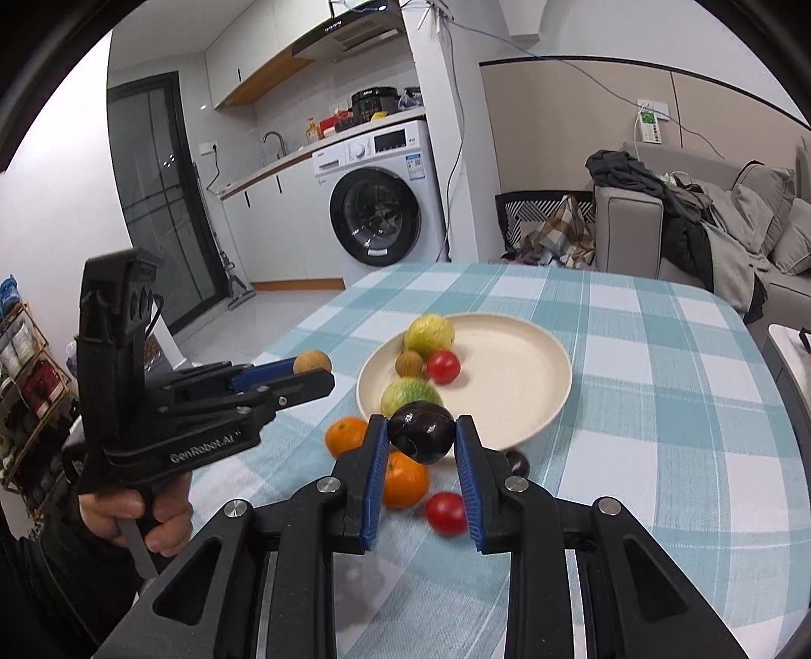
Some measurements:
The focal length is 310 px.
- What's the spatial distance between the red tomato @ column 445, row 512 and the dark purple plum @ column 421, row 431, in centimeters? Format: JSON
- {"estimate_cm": 8.8}
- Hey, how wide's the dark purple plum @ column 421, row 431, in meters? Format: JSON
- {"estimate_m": 0.026}
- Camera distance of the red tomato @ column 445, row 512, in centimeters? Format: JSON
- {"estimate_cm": 17.0}
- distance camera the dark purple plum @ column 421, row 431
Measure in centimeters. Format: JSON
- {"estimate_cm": 11.6}
